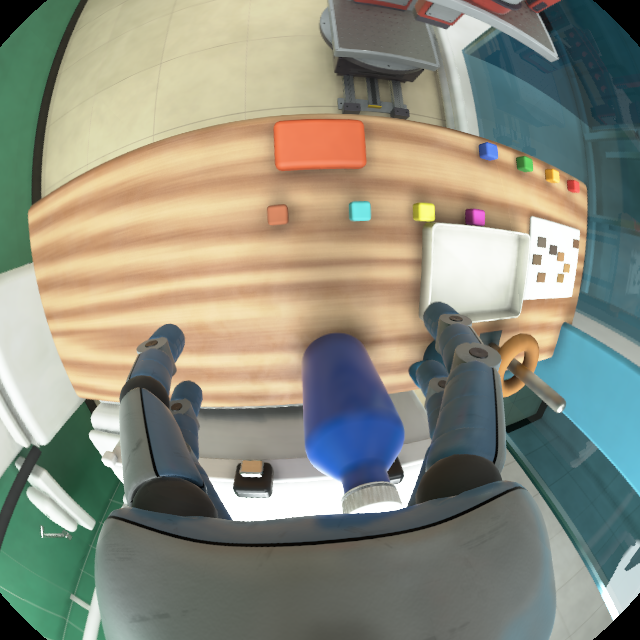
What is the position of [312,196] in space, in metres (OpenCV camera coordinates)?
(-0.008, -0.139, 0.262)

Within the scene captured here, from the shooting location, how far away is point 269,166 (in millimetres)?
245

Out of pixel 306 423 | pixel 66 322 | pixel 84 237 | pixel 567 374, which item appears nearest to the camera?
pixel 306 423

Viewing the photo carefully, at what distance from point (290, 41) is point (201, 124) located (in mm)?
589

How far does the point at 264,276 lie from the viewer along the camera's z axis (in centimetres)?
29.2

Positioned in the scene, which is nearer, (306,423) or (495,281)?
(306,423)

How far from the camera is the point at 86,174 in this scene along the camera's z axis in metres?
0.208

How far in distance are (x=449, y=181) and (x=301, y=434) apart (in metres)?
0.472

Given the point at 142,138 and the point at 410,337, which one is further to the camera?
the point at 142,138

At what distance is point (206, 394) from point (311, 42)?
1.427m

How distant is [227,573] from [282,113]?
1201mm

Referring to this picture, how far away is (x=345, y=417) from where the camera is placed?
0.182 meters

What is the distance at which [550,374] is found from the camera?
0.397 m

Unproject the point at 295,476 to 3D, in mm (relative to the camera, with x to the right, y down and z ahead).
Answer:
(-38, 244, 343)

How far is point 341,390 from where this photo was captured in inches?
8.28

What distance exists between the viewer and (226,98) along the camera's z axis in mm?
748

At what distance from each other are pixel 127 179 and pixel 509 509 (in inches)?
15.81

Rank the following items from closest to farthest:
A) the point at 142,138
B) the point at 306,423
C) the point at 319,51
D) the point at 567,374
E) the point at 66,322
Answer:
the point at 306,423 < the point at 66,322 < the point at 567,374 < the point at 319,51 < the point at 142,138

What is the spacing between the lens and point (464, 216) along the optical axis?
11.03 inches

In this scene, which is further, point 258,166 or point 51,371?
point 51,371

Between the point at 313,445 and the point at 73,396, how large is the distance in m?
1.425

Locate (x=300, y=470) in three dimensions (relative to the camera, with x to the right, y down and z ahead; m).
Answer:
(-0.031, 0.240, 0.354)

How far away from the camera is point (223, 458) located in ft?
1.229
